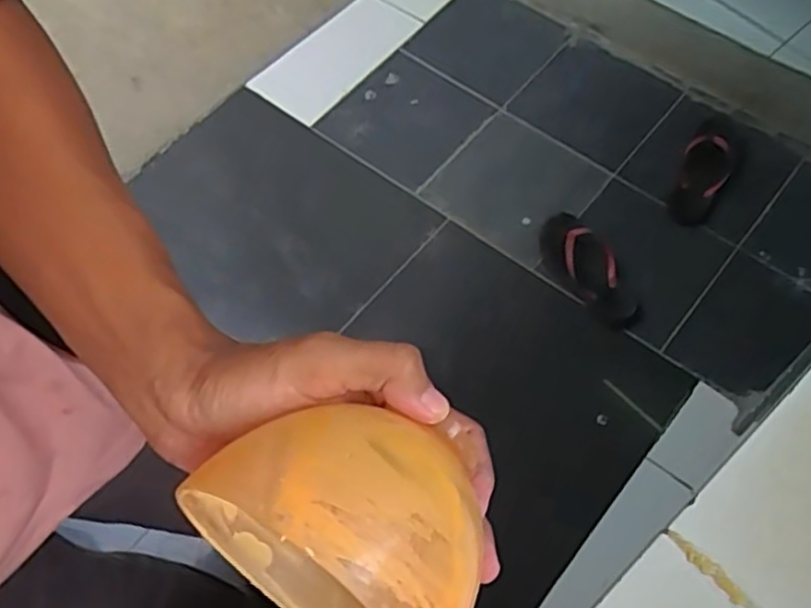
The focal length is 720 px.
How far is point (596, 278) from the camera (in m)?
1.407
